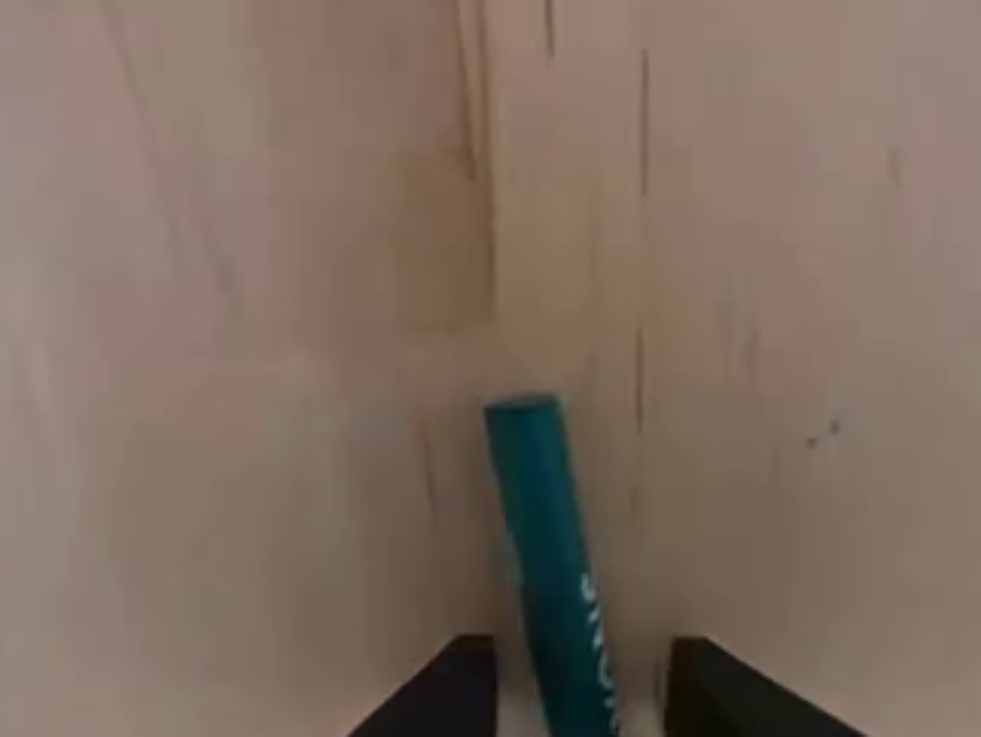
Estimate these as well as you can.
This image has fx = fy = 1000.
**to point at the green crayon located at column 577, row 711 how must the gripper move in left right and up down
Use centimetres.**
Left 0.3 cm, down 0.1 cm.

